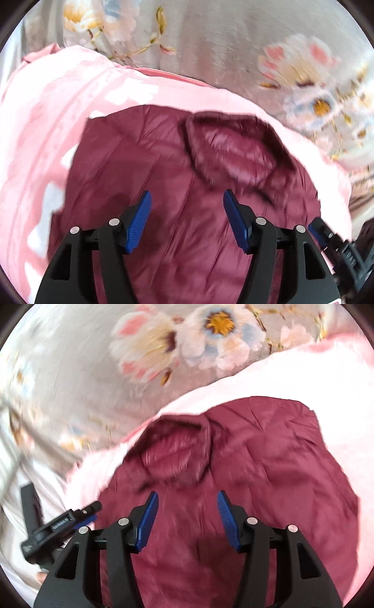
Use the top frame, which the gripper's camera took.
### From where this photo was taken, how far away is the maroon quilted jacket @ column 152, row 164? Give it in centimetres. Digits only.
19.5

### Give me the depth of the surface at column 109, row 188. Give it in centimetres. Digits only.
16.0

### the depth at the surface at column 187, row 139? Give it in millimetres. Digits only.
225

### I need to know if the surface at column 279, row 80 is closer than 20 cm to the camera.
no

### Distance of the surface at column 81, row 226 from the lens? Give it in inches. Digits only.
4.8

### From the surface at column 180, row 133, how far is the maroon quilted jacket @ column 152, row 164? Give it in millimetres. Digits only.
67

